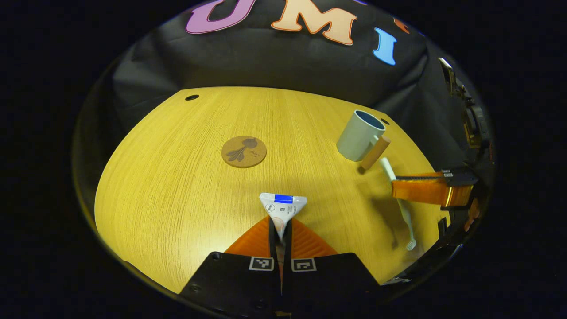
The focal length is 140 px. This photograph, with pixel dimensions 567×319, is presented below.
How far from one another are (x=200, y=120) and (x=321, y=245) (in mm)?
344

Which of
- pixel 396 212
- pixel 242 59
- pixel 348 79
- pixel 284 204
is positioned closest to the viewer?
pixel 284 204

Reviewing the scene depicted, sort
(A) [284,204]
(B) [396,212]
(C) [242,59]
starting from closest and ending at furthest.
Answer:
(A) [284,204] < (B) [396,212] < (C) [242,59]

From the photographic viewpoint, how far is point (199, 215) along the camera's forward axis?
14.0 cm

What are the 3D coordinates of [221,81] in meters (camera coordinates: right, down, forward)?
(-0.263, -0.394, 0.472)

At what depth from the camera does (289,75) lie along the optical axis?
0.491 meters

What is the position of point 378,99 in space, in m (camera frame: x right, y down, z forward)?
(0.525, -0.392, 0.574)

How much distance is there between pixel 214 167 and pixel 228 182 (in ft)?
0.128

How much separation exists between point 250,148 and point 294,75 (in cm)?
47.9

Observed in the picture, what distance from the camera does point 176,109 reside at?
30.7 cm

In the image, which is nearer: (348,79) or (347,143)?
(347,143)

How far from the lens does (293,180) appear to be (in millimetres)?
205

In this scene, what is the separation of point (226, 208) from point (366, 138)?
0.247 meters

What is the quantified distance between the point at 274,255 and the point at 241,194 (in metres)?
0.113

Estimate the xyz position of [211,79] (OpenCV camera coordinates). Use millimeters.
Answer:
(-305, -402, 454)

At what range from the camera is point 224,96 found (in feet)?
1.279

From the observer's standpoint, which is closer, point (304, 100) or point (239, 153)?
point (239, 153)

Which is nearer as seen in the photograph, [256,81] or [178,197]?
[178,197]

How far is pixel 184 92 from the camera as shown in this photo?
16.16 inches

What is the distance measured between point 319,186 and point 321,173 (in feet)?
0.094

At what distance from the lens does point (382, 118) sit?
0.531m

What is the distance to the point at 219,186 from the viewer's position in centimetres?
17.6

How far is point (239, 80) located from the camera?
0.486 meters
